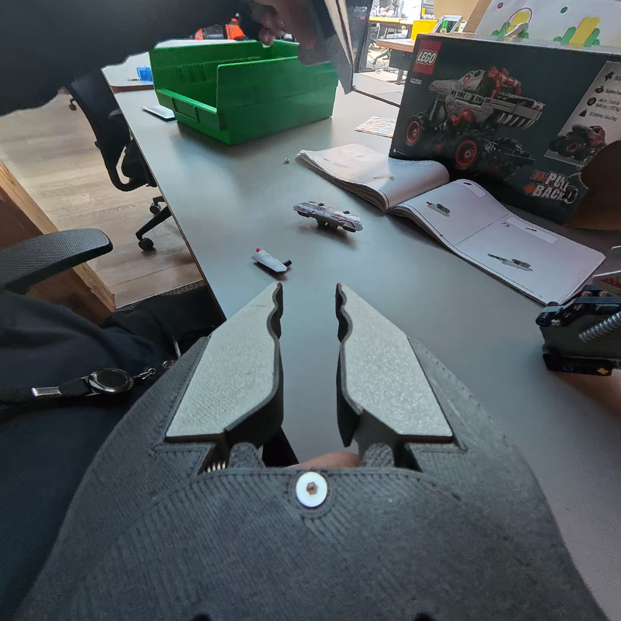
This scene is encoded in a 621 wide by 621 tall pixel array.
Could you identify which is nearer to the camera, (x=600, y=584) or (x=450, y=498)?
(x=450, y=498)

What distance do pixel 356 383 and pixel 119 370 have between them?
223 mm

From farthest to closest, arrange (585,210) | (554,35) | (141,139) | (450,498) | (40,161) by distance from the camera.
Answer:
(40,161), (141,139), (554,35), (585,210), (450,498)

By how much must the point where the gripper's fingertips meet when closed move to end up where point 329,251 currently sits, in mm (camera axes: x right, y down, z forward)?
(20, -47, 115)

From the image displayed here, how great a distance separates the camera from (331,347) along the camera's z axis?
19.4 cm

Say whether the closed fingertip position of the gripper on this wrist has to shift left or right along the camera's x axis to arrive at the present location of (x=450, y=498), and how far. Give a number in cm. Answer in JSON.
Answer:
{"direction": "right", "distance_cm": 2.7}

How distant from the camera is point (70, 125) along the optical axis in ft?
9.289

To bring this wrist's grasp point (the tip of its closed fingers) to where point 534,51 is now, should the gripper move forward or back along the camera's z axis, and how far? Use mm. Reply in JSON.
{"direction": "forward", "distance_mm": 108}

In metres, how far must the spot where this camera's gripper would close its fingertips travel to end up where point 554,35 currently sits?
0.516

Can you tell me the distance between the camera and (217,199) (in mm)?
329

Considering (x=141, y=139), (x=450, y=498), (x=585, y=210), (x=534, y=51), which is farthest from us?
(x=141, y=139)

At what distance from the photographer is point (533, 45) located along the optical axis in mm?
263

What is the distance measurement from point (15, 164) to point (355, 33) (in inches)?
112.31

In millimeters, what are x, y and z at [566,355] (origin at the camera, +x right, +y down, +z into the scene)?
(176, 31, 179)

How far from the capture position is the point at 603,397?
0.173 meters

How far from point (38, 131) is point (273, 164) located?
394.5 centimetres

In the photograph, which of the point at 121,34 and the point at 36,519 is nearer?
the point at 36,519

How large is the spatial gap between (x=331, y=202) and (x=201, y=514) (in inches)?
13.29

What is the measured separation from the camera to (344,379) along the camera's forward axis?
0.255 feet

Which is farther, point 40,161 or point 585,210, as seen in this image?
point 40,161

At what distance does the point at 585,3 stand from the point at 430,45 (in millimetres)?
205

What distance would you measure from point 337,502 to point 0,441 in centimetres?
21.9

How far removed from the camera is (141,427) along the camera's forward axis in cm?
6.4

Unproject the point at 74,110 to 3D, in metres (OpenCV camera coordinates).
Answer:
(-2.859, -2.421, 3.153)

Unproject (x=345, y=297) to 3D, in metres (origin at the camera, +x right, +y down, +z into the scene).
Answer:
(0.016, -0.006, 0.120)

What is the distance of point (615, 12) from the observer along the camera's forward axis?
1.015 ft

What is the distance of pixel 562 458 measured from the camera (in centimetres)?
14.9
